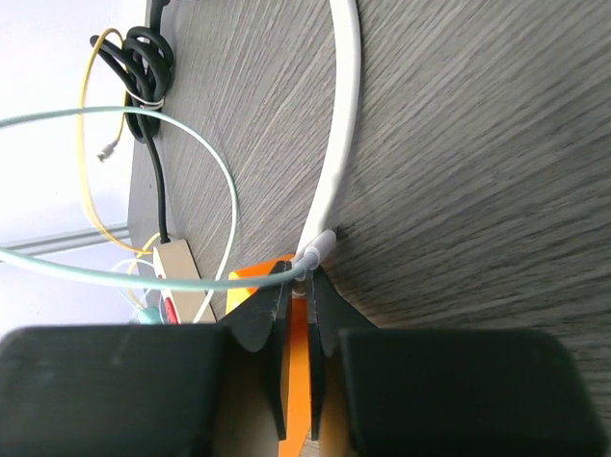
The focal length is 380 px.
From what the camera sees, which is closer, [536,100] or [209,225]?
[536,100]

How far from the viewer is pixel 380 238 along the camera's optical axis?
12.5cm

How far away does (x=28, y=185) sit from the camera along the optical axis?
0.547 meters

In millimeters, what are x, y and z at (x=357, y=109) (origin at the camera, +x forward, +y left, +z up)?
(120, -16, 38)

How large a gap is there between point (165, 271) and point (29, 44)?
0.238 metres

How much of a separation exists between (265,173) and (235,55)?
63 mm

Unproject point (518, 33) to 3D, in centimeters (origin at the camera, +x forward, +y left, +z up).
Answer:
(7.6, -4.3, 4.0)

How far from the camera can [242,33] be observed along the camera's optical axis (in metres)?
0.179

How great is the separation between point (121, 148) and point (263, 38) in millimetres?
446

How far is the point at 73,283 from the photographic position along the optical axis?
76.7cm

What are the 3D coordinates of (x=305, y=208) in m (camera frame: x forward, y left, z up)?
(0.161, 0.000, 0.009)

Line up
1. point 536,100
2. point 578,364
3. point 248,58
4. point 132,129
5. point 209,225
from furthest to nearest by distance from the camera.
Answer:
1. point 132,129
2. point 209,225
3. point 248,58
4. point 536,100
5. point 578,364

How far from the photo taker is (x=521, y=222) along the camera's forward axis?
8.3 centimetres

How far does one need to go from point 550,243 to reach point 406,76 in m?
0.056

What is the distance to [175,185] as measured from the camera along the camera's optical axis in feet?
1.150

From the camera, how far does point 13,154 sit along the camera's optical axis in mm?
469

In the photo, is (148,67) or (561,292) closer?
(561,292)

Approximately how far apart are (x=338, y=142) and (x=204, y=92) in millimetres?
147

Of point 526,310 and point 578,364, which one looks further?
point 526,310

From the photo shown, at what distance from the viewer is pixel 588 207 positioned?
7.2 centimetres

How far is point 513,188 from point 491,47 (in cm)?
3.1

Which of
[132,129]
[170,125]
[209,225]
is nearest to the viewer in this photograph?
[209,225]

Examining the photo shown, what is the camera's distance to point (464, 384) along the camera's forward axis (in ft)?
0.103
